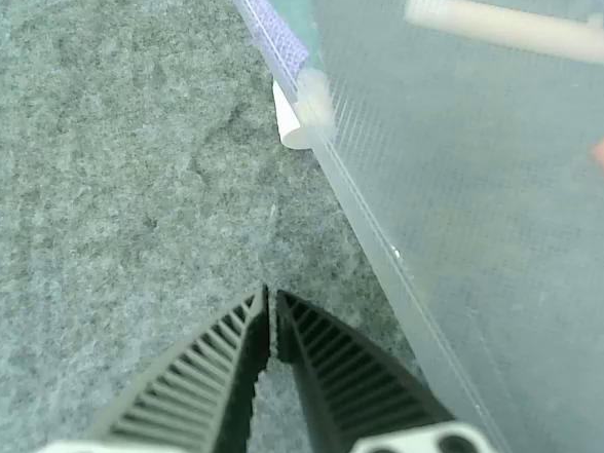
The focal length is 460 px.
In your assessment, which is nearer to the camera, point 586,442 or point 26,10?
point 586,442

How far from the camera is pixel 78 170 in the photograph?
0.176 meters

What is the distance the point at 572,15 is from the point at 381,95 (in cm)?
7.8

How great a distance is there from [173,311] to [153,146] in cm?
6.3

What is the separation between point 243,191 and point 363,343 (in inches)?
3.21

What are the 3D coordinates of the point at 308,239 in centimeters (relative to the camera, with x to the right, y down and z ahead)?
(0.2, 0.5, 16.0)

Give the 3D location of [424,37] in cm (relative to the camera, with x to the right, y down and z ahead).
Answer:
(4.7, -7.2, 17.7)

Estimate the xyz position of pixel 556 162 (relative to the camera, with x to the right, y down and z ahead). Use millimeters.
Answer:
(88, -22, 160)

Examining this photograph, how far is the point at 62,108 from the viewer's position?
0.602 feet

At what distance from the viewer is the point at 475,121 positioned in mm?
166

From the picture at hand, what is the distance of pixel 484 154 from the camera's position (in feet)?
0.535

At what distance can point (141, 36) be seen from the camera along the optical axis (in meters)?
0.190

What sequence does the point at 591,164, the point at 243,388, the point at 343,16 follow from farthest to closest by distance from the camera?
the point at 343,16, the point at 591,164, the point at 243,388

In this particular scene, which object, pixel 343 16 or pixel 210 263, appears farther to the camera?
pixel 343 16

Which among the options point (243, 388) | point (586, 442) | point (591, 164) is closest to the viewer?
point (243, 388)

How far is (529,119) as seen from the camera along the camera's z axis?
165 millimetres

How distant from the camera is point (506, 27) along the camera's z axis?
0.175m

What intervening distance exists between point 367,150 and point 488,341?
0.076m

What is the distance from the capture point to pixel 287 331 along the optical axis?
0.386 ft

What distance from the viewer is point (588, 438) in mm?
138

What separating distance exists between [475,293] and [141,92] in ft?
0.472

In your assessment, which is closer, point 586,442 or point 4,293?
point 586,442

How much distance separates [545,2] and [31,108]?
0.667 feet
